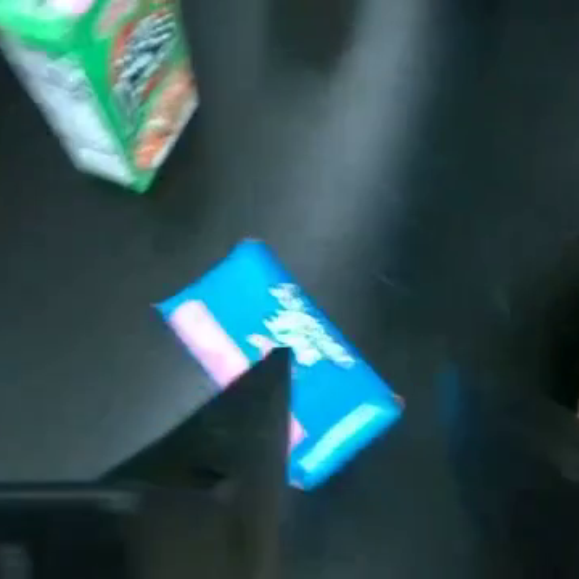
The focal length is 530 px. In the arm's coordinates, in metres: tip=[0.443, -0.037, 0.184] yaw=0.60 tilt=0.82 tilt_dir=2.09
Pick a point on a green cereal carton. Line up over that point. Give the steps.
Green cereal carton: at (95, 50)
Where the gripper would land: (349, 429)
Offset right in the picture ≈ -0.107 m
Offset up in the picture ≈ 0.162 m
Picture right, in the arm's axes = (cos(yaw), sin(yaw)) = (cos(0.60), sin(0.60)) = (0.825, 0.565)
Picture up, in the arm's axes = (-sin(yaw), cos(yaw)) = (-0.565, 0.825)
Move = offset right × picture right + offset up × picture up = -0.107 × (0.825, 0.565) + 0.162 × (-0.565, 0.825) = (-0.180, 0.073) m
Goal = tip + move = (0.443, -0.037) + (-0.180, 0.073) = (0.263, 0.036) m
Length of the move = √((-0.180)² + 0.073²) = 0.194 m
Lined up before the move (within 0.02 m)? 0.194 ≥ 0.02, so no
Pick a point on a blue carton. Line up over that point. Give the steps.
Blue carton: at (242, 312)
Where the gripper would land: (349, 429)
Offset right in the picture ≈ -0.034 m
Offset up in the picture ≈ 0.035 m
Picture right, in the arm's axes = (cos(yaw), sin(yaw)) = (cos(0.60), sin(0.60)) = (0.825, 0.565)
Picture up, in the arm's axes = (-sin(yaw), cos(yaw)) = (-0.565, 0.825)
Move = offset right × picture right + offset up × picture up = -0.034 × (0.825, 0.565) + 0.035 × (-0.565, 0.825) = (-0.048, 0.010) m
Goal = tip + move = (0.443, -0.037) + (-0.048, 0.010) = (0.395, -0.027) m
Length of the move = √((-0.048)² + 0.010²) = 0.049 m
Lined up before the move (within 0.02 m)? 0.049 ≥ 0.02, so no
